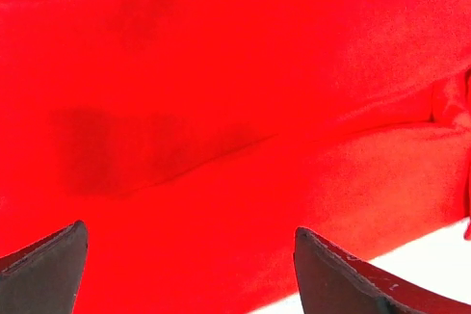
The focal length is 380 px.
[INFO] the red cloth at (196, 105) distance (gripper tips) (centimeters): 6.5
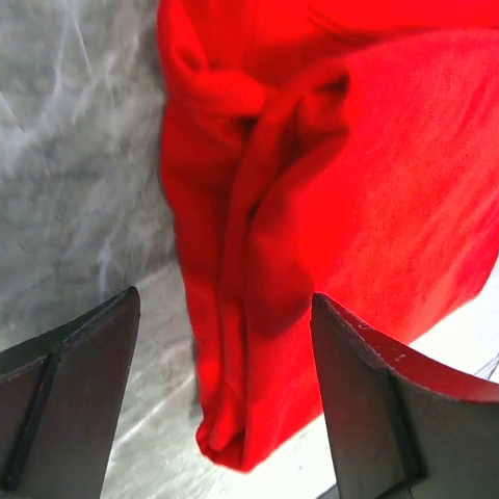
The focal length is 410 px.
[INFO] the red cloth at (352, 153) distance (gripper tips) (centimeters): 6.8
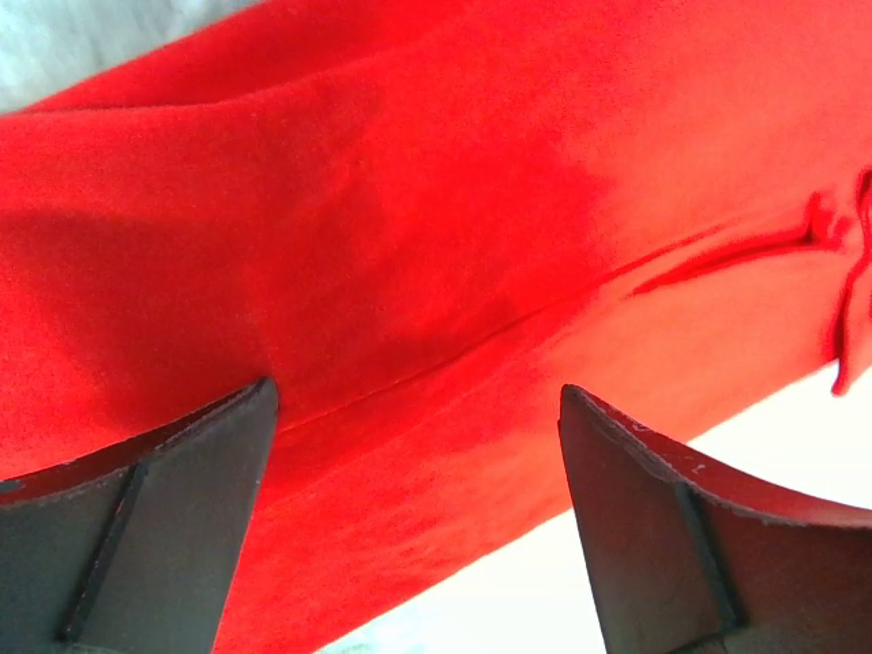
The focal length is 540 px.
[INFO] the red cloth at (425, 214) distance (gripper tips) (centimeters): 4.9
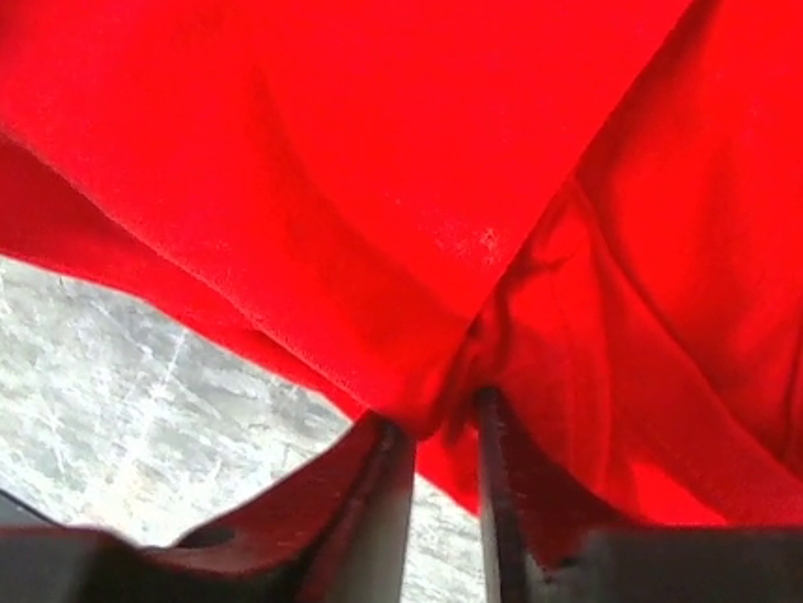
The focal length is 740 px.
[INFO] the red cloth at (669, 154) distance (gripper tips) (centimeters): 6.6
